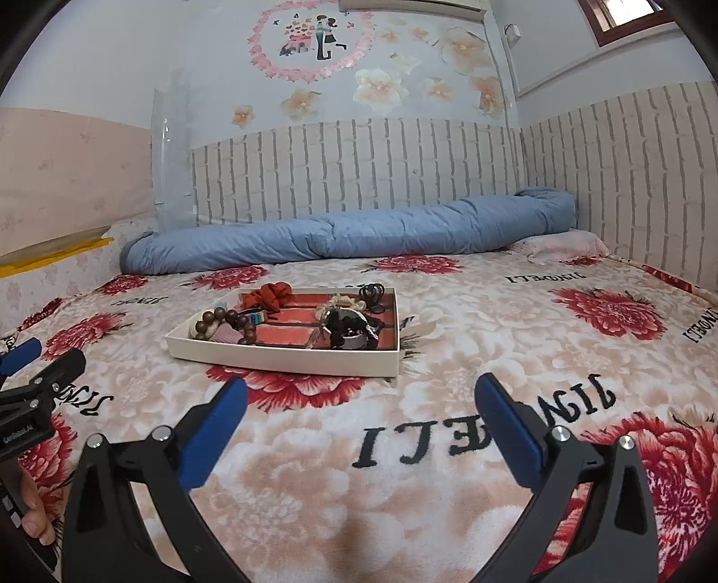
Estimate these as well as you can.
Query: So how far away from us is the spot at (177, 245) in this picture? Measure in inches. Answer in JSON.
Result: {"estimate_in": 36.8}
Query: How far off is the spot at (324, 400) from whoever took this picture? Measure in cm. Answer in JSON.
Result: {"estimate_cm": 27.0}
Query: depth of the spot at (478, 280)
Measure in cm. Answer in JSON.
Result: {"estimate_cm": 61.2}
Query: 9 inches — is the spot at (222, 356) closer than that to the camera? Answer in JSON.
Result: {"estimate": false}
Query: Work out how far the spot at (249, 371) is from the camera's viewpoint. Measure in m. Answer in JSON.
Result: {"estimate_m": 0.321}
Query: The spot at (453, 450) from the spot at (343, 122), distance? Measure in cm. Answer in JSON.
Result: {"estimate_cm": 140.5}
